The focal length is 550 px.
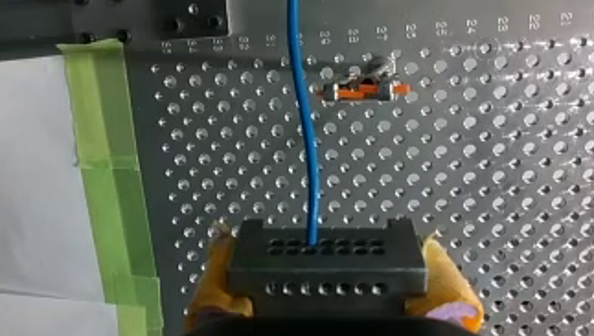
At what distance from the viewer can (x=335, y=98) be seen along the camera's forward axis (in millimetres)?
243

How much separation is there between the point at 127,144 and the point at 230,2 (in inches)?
5.43

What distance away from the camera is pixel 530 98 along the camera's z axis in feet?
1.236

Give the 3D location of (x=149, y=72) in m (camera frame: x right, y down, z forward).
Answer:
(-0.111, -0.072, 0.427)

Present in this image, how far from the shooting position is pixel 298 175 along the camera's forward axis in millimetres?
422

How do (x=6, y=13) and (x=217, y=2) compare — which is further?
(x=6, y=13)

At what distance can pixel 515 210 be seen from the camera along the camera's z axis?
0.395m

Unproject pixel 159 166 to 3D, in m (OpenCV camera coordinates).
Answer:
(-0.109, -0.001, 0.443)

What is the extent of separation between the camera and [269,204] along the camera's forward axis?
0.432 meters

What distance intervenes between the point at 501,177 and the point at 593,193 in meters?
0.063

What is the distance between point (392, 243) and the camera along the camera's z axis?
0.122 metres

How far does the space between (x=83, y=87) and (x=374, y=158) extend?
0.232m

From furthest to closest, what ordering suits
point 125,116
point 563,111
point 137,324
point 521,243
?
1. point 137,324
2. point 125,116
3. point 521,243
4. point 563,111

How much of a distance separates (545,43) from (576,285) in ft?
0.581

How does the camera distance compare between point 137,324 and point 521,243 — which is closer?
point 521,243

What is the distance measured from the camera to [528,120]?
382mm

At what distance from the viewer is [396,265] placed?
4.48 inches
